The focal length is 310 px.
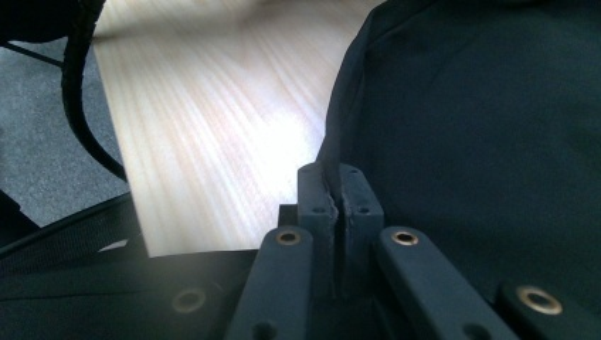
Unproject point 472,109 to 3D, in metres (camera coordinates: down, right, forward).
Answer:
(-0.029, 0.084, 0.149)

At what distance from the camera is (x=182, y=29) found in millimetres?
190

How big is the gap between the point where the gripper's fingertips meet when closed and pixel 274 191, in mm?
24

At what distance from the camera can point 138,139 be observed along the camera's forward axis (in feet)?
0.478

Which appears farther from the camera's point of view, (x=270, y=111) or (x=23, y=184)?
(x=23, y=184)

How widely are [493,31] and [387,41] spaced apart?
62 millimetres

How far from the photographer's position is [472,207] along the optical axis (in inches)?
4.42

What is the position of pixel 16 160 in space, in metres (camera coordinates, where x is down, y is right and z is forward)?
(-0.030, -0.956, 1.031)

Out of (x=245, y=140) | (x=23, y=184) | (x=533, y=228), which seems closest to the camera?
(x=533, y=228)

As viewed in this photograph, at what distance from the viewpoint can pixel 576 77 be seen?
0.508 ft

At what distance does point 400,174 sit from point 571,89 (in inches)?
4.07

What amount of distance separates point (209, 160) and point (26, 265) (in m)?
0.244

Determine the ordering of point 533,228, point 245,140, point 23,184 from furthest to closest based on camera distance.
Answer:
1. point 23,184
2. point 245,140
3. point 533,228

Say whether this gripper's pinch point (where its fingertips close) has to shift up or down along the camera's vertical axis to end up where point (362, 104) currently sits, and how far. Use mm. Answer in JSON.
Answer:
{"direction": "up", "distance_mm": 39}

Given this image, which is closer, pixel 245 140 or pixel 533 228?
pixel 533 228

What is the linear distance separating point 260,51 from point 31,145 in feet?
4.169

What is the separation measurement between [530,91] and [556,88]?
0.037 feet

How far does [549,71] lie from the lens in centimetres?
16.0

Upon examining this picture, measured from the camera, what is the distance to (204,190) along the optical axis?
12.9cm

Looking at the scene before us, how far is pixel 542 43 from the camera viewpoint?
16.9 cm

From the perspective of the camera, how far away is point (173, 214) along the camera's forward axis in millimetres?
124

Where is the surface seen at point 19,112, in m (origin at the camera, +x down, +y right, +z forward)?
(-0.214, -1.054, 1.148)

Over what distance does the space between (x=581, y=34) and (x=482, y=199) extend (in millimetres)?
133

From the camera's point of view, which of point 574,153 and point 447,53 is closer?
point 574,153

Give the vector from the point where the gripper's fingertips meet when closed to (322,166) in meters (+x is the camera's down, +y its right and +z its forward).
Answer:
(-0.008, -0.001, -0.002)

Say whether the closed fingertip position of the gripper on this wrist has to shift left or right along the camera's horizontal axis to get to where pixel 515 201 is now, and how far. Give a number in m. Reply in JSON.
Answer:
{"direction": "right", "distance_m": 0.070}

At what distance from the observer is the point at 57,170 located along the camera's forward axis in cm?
99.7
